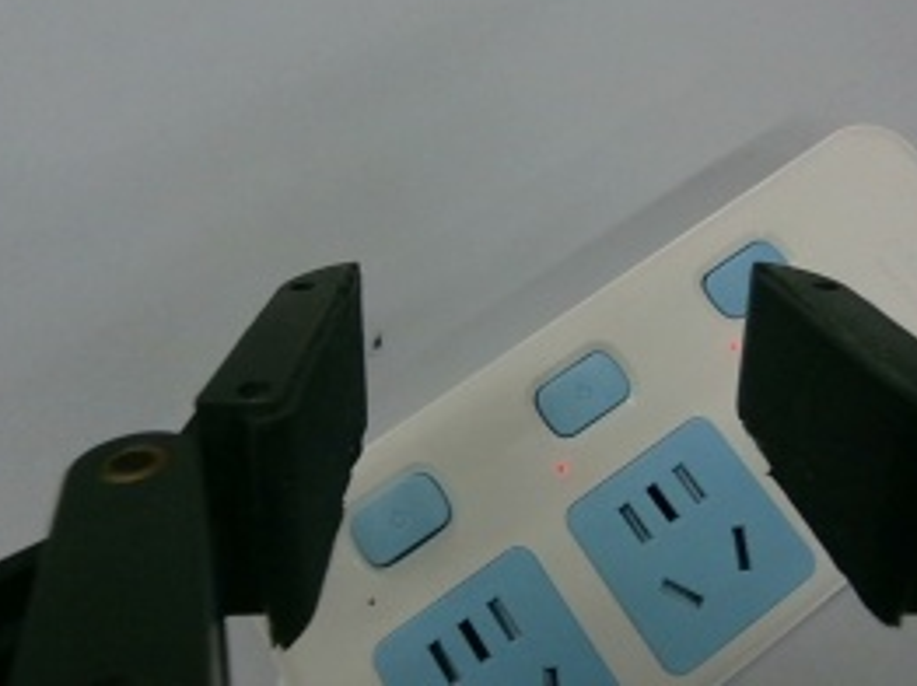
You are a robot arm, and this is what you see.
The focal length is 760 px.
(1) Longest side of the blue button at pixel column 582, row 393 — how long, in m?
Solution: Maybe 0.017 metres.
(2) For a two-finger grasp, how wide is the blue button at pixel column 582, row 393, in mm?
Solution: It measures about 12 millimetres.
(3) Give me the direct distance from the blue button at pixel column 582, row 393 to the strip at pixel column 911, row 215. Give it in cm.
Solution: It's about 8.0 centimetres.
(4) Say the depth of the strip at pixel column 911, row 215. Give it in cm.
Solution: Depth: 16.0 centimetres.
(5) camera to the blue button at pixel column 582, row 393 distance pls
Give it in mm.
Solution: It's about 150 millimetres away.
